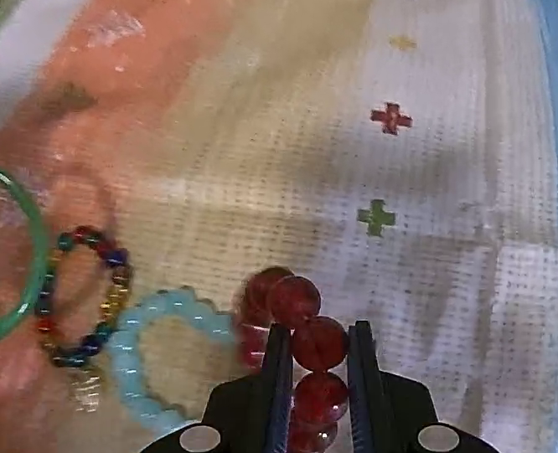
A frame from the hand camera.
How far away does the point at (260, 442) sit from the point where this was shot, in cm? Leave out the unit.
7.5
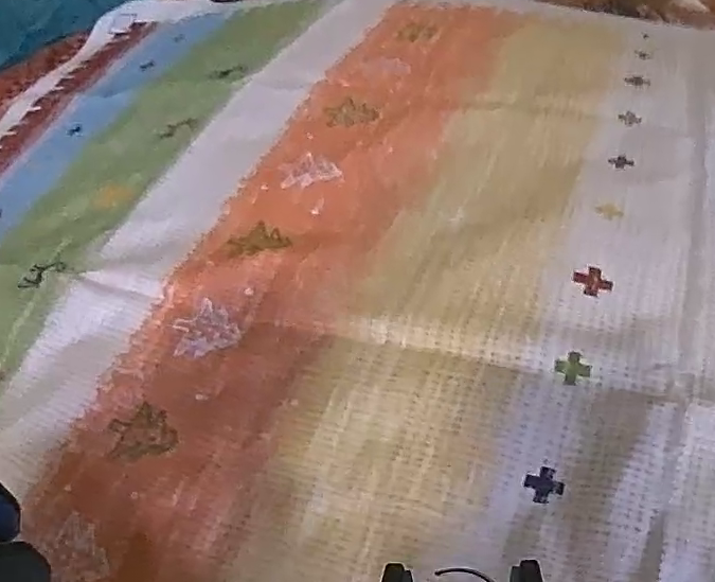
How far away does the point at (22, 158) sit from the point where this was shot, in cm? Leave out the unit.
55.1
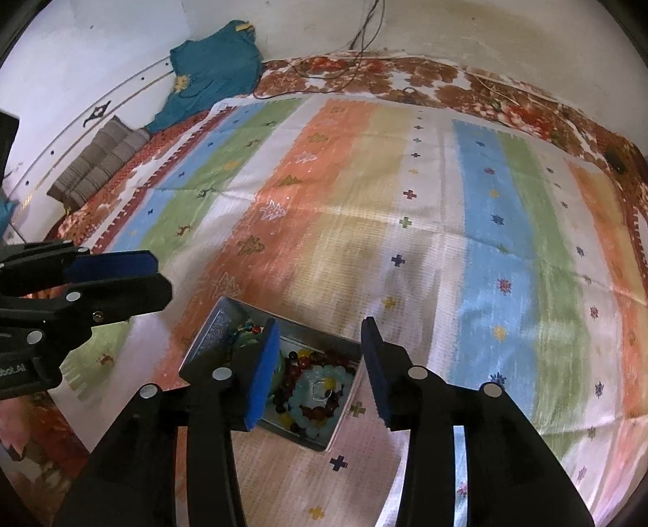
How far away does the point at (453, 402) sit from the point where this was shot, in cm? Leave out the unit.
6.7
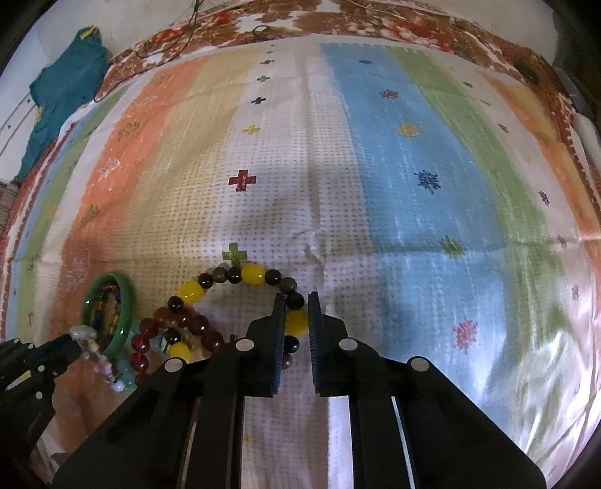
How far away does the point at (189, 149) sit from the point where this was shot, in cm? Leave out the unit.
18.5
